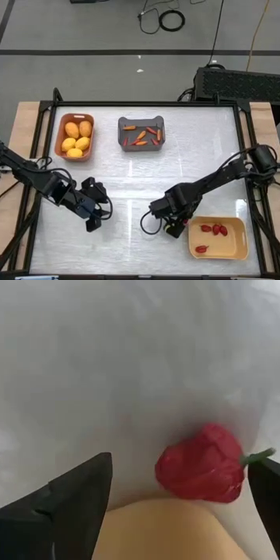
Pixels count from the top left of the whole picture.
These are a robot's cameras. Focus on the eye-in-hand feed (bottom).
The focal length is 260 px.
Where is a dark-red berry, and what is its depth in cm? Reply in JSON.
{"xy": [204, 466], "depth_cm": 10.1}
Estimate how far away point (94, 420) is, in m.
0.114
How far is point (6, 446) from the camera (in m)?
0.129
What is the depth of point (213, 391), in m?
0.100
